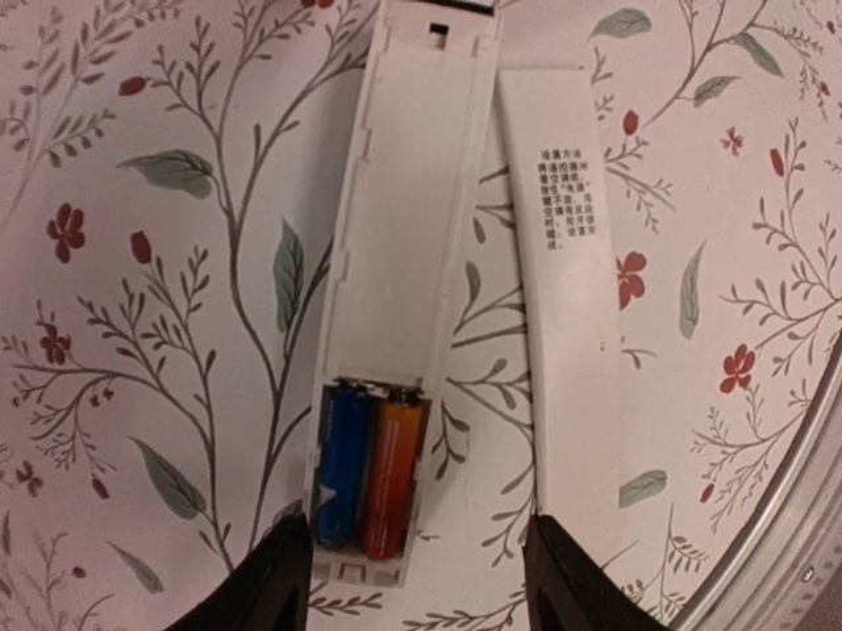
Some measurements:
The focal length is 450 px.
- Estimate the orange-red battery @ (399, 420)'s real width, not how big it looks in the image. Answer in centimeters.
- 1.0 centimeters.
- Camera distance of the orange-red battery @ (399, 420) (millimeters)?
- 99 millimeters.
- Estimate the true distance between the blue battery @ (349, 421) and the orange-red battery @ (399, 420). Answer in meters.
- 0.011 meters.
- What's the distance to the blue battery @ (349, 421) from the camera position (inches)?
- 3.9 inches.
